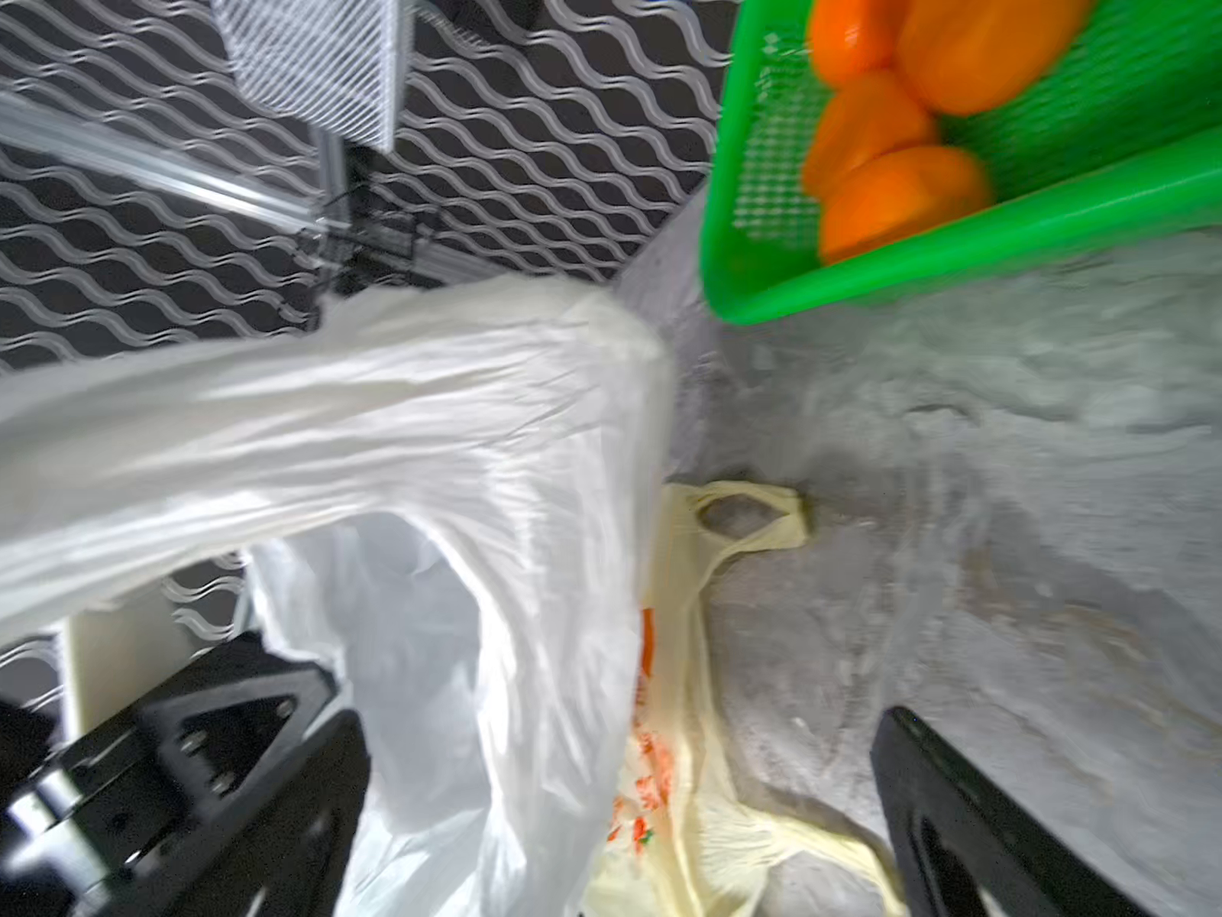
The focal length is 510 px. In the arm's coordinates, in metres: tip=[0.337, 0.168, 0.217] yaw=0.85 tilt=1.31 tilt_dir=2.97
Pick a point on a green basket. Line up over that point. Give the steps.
Green basket: at (1207, 109)
Going straight down, the gripper lands at: (1167, 753)
Gap right in the picture ~ 0.093 m
Gap up in the picture ~ 0.195 m
Picture right, in the arm's axes = (cos(yaw), sin(yaw)) = (cos(0.85), sin(0.85)) = (0.660, 0.751)
Picture up, in the arm's axes = (-sin(yaw), cos(yaw)) = (-0.751, 0.660)
Move = gap right * picture right + gap up * picture up = 0.093 * (0.660, 0.751) + 0.195 * (-0.751, 0.660) = (-0.085, 0.199) m
New position = tip + move = (0.337, 0.168) + (-0.085, 0.199) = (0.252, 0.367) m
Distance to move = sqrt((-0.085)**2 + 0.199**2) = 0.216 m
Lined up before the move (within 0.02 m)? 0.216 >= 0.02, so no
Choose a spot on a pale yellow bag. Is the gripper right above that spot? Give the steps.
Pale yellow bag: at (692, 851)
Going straight down, the gripper lands at: (1167, 753)
Gap right in the picture ~ -0.275 m
Gap up in the picture ~ -0.058 m
Picture right, in the arm's axes = (cos(yaw), sin(yaw)) = (cos(0.85), sin(0.85)) = (0.660, 0.751)
Picture up, in the arm's axes = (-sin(yaw), cos(yaw)) = (-0.751, 0.660)
Move = gap right * picture right + gap up * picture up = -0.275 * (0.660, 0.751) + (-0.058) * (-0.751, 0.660) = (-0.138, -0.245) m
New position = tip + move = (0.337, 0.168) + (-0.138, -0.245) = (0.199, -0.077) m
Distance to move = sqrt((-0.138)**2 + (-0.245)**2) = 0.281 m
Lined up (within 0.02 m)? 0.281 >= 0.02, so no
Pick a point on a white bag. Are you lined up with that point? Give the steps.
White bag: at (468, 412)
Going straight down, the gripper lands at: (1167, 753)
Gap right in the picture ~ -0.064 m
Gap up in the picture ~ 0.094 m
Picture right, in the arm's axes = (cos(yaw), sin(yaw)) = (cos(0.85), sin(0.85)) = (0.660, 0.751)
Picture up, in the arm's axes = (-sin(yaw), cos(yaw)) = (-0.751, 0.660)
Move = gap right * picture right + gap up * picture up = -0.064 * (0.660, 0.751) + 0.094 * (-0.751, 0.660) = (-0.113, 0.014) m
New position = tip + move = (0.337, 0.168) + (-0.113, 0.014) = (0.224, 0.182) m
Distance to move = sqrt((-0.113)**2 + 0.014**2) = 0.114 m
Lined up (within 0.02 m)? 0.114 >= 0.02, so no
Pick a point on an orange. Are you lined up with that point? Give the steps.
Orange: at (921, 186)
Going straight down, the gripper lands at: (1167, 753)
Gap right in the picture ~ 0.021 m (as if seen from straight overhead; perspective puts the point's pixel left of the landing spot)
Gap up in the picture ~ 0.208 m
Picture right, in the arm's axes = (cos(yaw), sin(yaw)) = (cos(0.85), sin(0.85)) = (0.660, 0.751)
Picture up, in the arm's axes = (-sin(yaw), cos(yaw)) = (-0.751, 0.660)
Move = gap right * picture right + gap up * picture up = 0.021 * (0.660, 0.751) + 0.208 * (-0.751, 0.660) = (-0.142, 0.153) m
New position = tip + move = (0.337, 0.168) + (-0.142, 0.153) = (0.195, 0.321) m
Distance to move = sqrt((-0.142)**2 + 0.153**2) = 0.209 m
Lined up (within 0.02 m)? 0.209 >= 0.02, so no
